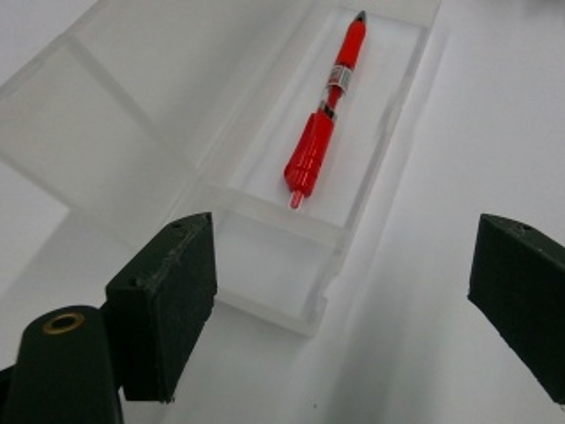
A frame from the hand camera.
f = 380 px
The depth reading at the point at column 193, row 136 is 8 in.
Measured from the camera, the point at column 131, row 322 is 3 in away.
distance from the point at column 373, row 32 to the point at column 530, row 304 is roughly 9 in
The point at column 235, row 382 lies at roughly 6 in from the camera.
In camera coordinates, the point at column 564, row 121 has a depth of 8 in.
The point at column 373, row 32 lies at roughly 10 in from the camera.
